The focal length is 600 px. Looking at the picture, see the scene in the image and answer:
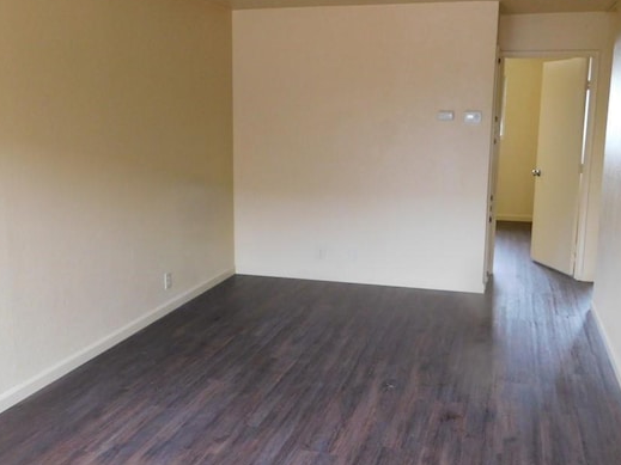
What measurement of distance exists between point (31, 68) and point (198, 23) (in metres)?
2.01

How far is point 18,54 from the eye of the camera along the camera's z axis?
3000 mm

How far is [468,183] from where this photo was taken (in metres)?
5.18

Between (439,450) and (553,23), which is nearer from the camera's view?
(439,450)

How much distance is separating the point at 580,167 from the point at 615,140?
1.57 meters

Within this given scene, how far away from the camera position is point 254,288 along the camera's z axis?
5.39 m

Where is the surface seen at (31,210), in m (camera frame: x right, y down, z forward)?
(-1.48, -0.11, 3.14)

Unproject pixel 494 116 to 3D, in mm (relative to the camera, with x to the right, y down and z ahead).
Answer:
(1601, -1009, 5228)

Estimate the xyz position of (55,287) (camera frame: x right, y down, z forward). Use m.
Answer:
(-1.44, 0.31, 3.37)

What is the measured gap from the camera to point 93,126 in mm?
3609

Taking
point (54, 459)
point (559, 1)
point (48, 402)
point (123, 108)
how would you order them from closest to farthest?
1. point (54, 459)
2. point (48, 402)
3. point (123, 108)
4. point (559, 1)

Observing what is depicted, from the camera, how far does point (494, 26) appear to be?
4877 mm

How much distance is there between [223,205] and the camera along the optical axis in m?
5.54

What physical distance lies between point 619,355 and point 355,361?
154 cm

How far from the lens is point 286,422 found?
9.76 feet

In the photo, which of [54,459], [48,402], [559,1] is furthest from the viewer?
[559,1]

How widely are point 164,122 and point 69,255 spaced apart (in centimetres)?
136

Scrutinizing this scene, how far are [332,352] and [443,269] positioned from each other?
6.09ft

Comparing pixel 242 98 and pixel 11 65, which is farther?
pixel 242 98

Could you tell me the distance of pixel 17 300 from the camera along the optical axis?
310cm

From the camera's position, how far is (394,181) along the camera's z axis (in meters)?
5.37

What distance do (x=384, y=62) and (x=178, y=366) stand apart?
3.12 m

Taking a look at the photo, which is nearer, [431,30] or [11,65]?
[11,65]
